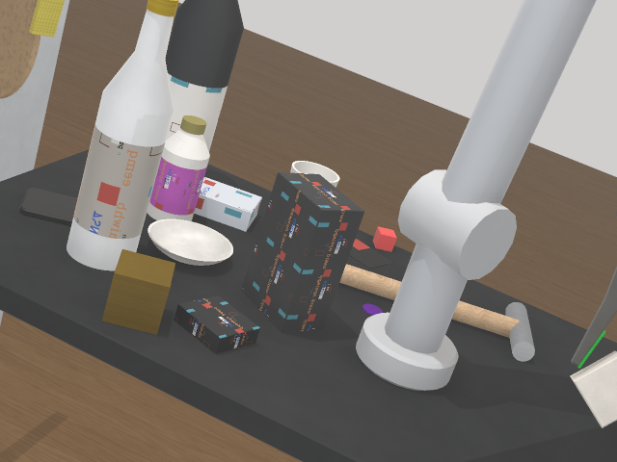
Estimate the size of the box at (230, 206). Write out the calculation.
Actual size ~ 7.8 cm
Opposite edges: (199, 195), (256, 215)
Size in the image = sqrt((256 - 199)**2 + (215 - 195)**2) = 60 px
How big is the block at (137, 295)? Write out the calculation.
Actual size ~ 7.5 cm
Opposite edges: (129, 327), (148, 256)
Size in the image = sqrt((148 - 129)**2 + (327 - 256)**2) = 73 px
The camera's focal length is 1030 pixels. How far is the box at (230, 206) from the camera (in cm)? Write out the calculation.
Distance from the camera = focal length * actual size / size in the image = 1030 * 7.8 / 60 = 133.9 cm
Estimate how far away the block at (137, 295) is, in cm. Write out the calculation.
Distance from the camera = focal length * actual size / size in the image = 1030 * 7.5 / 73 = 105.8 cm
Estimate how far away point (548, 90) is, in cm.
100.3
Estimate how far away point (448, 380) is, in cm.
112.2
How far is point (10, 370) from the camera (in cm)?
231.8
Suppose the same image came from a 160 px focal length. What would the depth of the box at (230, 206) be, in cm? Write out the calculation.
Distance from the camera = focal length * actual size / size in the image = 160 * 7.8 / 60 = 20.8 cm
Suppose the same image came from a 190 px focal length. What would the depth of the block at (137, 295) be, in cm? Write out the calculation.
Distance from the camera = focal length * actual size / size in the image = 190 * 7.5 / 73 = 19.5 cm
